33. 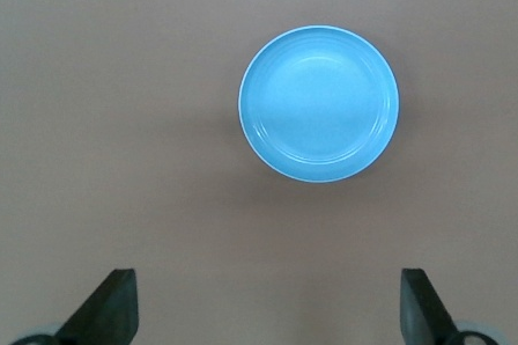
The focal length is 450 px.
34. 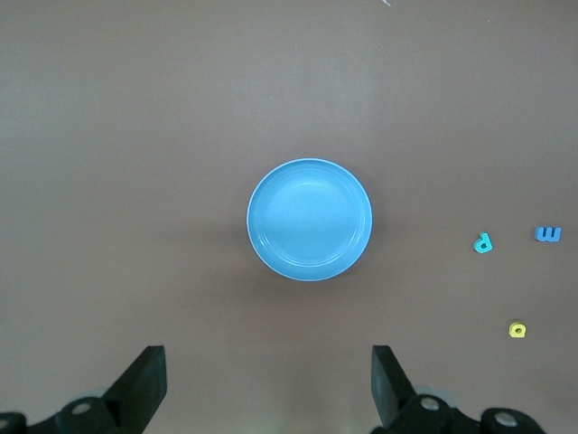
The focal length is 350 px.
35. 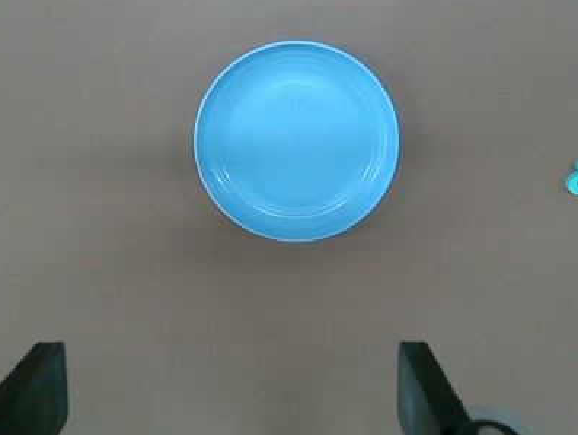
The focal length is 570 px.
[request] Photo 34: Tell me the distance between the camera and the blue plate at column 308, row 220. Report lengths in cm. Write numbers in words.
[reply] Fifty-seven centimetres
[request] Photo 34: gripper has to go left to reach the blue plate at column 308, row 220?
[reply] No
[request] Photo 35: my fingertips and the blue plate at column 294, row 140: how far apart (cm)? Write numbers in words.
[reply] Forty centimetres
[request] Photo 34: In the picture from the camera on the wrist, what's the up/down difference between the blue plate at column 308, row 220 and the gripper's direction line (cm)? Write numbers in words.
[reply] Three centimetres up
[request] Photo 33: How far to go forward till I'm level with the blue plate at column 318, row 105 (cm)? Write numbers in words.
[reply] Forty-one centimetres
